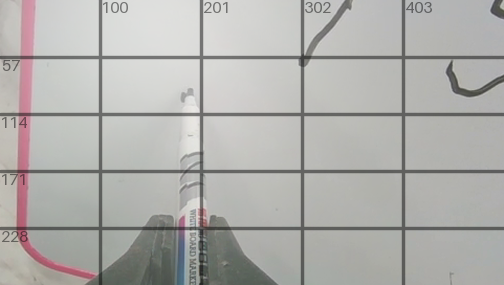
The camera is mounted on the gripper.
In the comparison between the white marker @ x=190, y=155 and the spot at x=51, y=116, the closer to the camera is the white marker @ x=190, y=155.
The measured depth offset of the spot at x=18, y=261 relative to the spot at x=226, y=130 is 6 cm.
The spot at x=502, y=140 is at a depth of 21 cm.
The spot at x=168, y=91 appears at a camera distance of 20 cm.
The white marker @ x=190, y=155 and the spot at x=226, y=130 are 5 cm apart.
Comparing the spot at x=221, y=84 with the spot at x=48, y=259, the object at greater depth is the spot at x=48, y=259.
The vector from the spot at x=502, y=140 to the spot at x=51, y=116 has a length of 21 cm.
